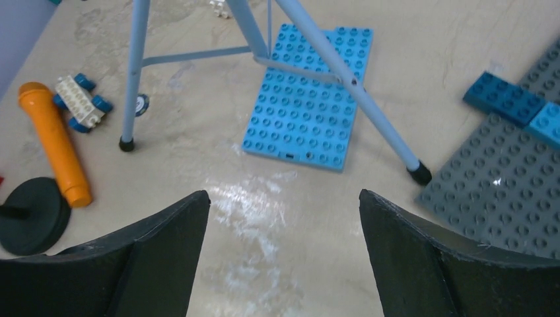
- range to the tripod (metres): 0.241
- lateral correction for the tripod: right
